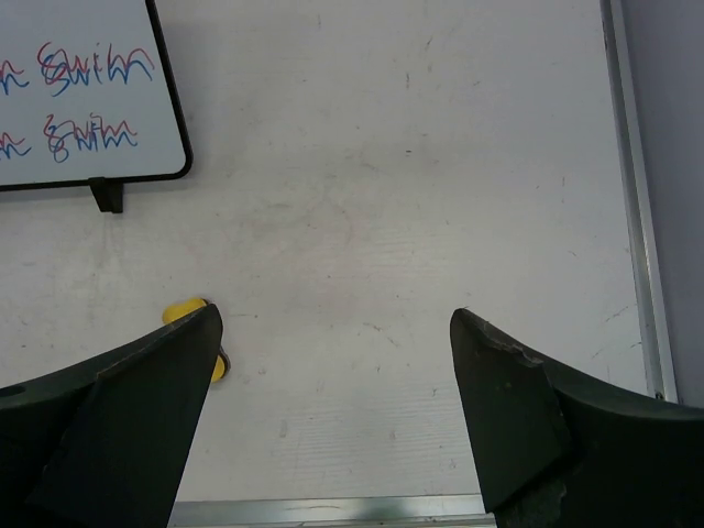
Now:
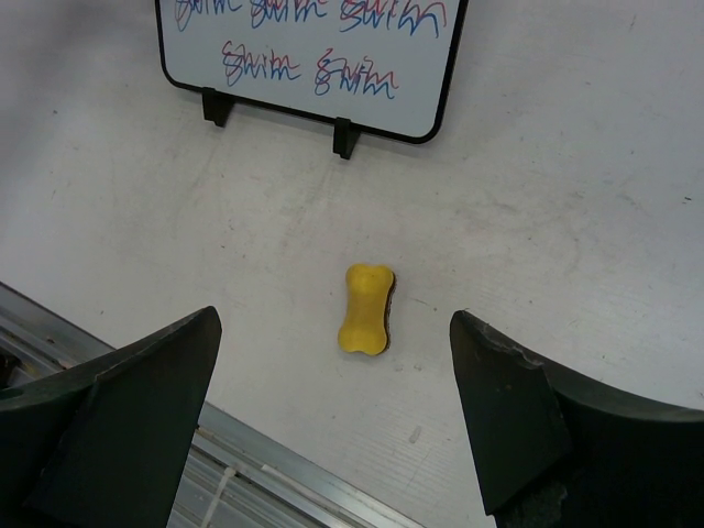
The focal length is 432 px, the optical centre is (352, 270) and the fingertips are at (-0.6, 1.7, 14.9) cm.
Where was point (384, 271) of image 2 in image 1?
[196, 302]
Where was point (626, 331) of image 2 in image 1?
[405, 269]
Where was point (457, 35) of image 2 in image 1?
[169, 73]
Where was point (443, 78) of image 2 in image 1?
[174, 113]
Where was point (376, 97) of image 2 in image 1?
[120, 148]
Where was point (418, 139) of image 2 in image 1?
[179, 173]
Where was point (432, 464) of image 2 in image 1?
[307, 445]
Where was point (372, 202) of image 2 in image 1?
[161, 244]
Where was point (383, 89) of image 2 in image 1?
[123, 139]
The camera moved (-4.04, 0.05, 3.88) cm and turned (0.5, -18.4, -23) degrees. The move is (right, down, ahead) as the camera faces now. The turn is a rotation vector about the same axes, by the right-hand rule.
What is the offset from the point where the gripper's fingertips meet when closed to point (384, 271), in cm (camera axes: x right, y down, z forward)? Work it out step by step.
Match in image 1: (196, 302)
Lens distortion: small
With the camera's turn undone = (196, 302) rotated by (-0.5, 18.4, 23) degrees = (337, 271)
Shift in x = 337 − 384 = -47 px
Pixels from centre = 337 − 352 = -15 px
Depth = (focal length × move right − pixels from centre × move ahead) ÷ shift = (432 × (-4.04) − (-15) × 3.88) ÷ (-47) = (-1745.28 − (-58.2)) ÷ (-47) = -1687.08 ÷ (-47) = 35.9 cm
Right of the camera = (x − centre x) × depth ÷ focal length = (384 − 352) × 35.9 ÷ 432 = 2.7 cm
Down from the camera = (y − centre y) × depth ÷ focal length = (271 − 270) × 35.9 ÷ 432 = 0.1 cm
Offset = (right, down, depth) − fingertips = (2.7, 0.1, 35.9) − (-0.6, 1.7, 14.9) = (3.3, -1.6, 21.0) cm
Between the fingers? no
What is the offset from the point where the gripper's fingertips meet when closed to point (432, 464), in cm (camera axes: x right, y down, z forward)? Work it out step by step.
Match in image 1: (307, 445)
Lens distortion: small
With the camera's turn undone = (307, 445) rotated by (-0.5, 18.4, 23) degrees = (377, 444)
Shift in x = 377 − 432 = -55 px
Pixels from centre = 377 − 352 = 25 px
Depth = (focal length × move right − pixels from centre × move ahead) ÷ shift = (432 × (-4.04) − 25 × 3.88) ÷ (-55) = (-1745.28 − 97) ÷ (-55) = -1842.28 ÷ (-55) = 33.5 cm
Right of the camera = (x − centre x) × depth ÷ focal length = (432 − 352) × 33.5 ÷ 432 = 6.2 cm
Down from the camera = (y − centre y) × depth ÷ focal length = (464 − 270) × 33.5 ÷ 432 = 15.0 cm
Offset = (right, down, depth) − fingertips = (6.2, 15.0, 33.5) − (-0.6, 1.7, 14.9) = (6.8, 13.3, 18.6) cm
Between the fingers? no
